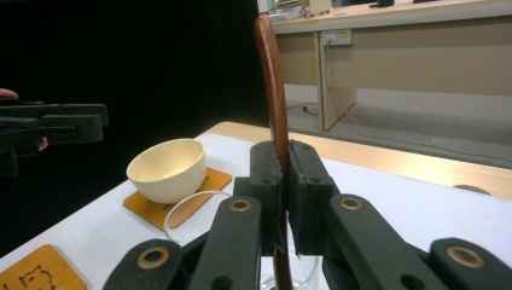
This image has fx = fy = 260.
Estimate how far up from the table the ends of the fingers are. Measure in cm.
19.2 cm
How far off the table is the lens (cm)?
25.1 cm
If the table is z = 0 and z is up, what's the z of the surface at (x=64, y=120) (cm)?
19.6 cm
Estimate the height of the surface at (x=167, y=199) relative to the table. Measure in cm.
3.0 cm
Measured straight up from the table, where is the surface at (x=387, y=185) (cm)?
0.0 cm
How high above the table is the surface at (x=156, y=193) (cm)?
4.7 cm
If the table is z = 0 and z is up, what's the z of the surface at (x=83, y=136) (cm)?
18.0 cm
